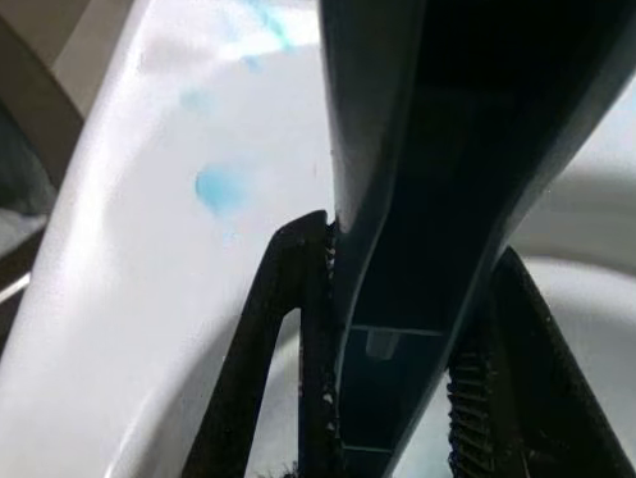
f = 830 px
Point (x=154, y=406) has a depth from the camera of 22.7 cm.
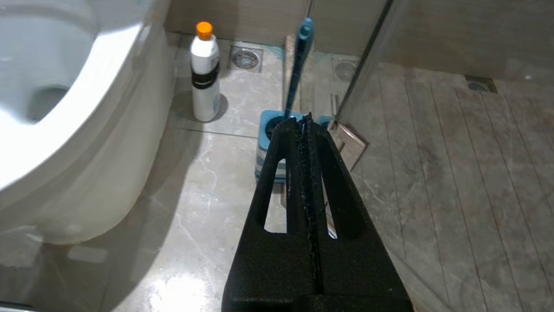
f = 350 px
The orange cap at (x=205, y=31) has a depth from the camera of 65.1 cm.
